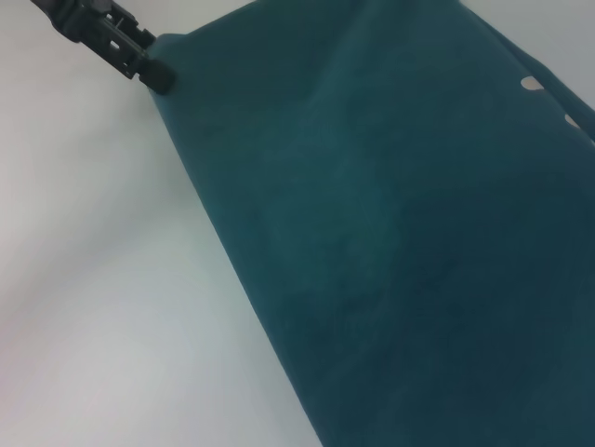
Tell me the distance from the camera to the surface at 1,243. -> ~38.2 centimeters.
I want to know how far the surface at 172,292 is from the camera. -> ~33.6 centimeters.
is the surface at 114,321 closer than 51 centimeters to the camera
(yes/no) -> Yes.
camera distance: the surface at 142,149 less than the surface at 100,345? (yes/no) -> No.
